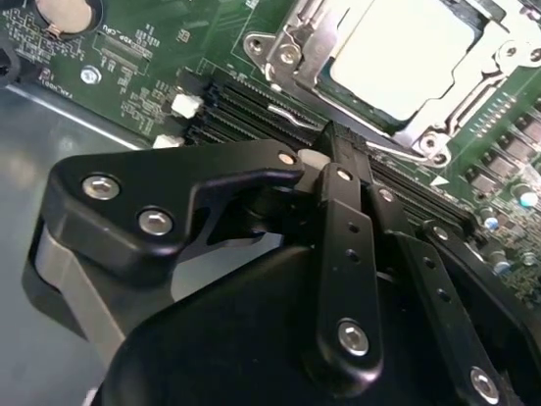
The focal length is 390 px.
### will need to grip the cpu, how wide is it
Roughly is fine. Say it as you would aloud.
Forty-four millimetres.

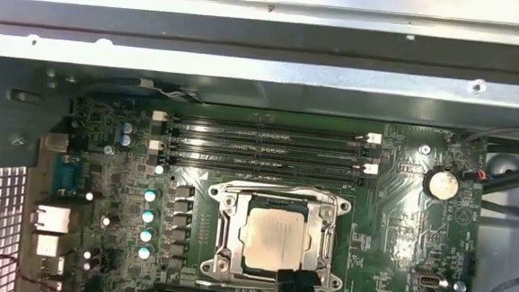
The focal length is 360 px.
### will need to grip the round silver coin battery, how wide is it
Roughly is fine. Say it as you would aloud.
Twenty-four millimetres.

